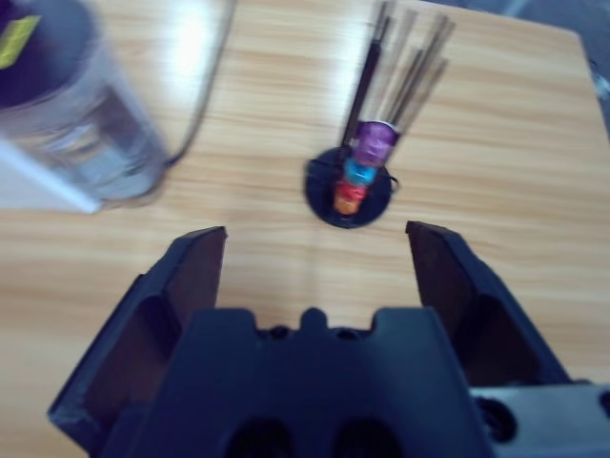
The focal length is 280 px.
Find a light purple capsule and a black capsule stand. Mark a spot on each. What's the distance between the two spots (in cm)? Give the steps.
Light purple capsule: pixel (377, 137), depth ~ 21.3 cm
Black capsule stand: pixel (325, 169), depth ~ 34.5 cm
Gap across the image ~ 3.5 cm
Depth gap = 34.5 - 21.3 = 13.2 cm
Straight-line distance = sqrt(gap across the image**2 + depth gap**2) = sqrt(3.5**2 + 13.2**2) = 13.7 cm
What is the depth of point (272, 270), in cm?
31.7
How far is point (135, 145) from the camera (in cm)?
26.6
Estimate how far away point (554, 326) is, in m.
0.324
